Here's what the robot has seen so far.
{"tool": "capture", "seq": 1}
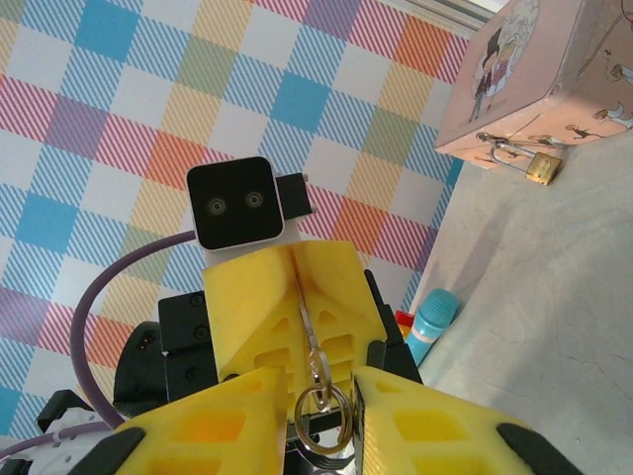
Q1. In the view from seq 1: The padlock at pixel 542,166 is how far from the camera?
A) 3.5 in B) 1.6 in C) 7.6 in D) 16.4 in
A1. D) 16.4 in

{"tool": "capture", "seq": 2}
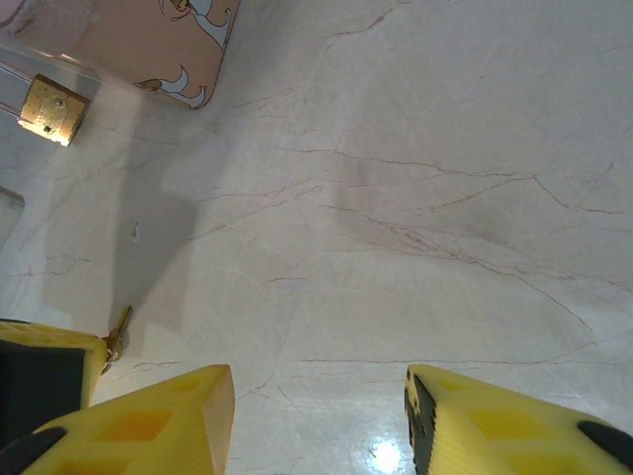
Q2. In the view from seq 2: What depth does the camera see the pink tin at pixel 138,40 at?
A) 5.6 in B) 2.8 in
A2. A) 5.6 in

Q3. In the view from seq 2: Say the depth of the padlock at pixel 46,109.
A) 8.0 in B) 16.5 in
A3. A) 8.0 in

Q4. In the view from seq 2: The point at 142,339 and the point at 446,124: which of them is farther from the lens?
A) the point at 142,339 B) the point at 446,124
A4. A) the point at 142,339

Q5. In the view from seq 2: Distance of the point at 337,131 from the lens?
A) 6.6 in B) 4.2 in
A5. A) 6.6 in

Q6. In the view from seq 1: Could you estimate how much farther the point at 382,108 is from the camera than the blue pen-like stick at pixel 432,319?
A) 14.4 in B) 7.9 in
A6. B) 7.9 in

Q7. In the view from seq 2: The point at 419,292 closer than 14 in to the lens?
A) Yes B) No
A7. A) Yes

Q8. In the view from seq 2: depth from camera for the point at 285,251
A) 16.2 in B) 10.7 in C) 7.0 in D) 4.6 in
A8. C) 7.0 in

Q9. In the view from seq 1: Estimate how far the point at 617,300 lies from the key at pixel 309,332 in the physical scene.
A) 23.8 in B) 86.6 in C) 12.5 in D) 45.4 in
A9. C) 12.5 in

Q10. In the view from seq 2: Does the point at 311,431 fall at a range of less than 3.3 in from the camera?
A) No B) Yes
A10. A) No

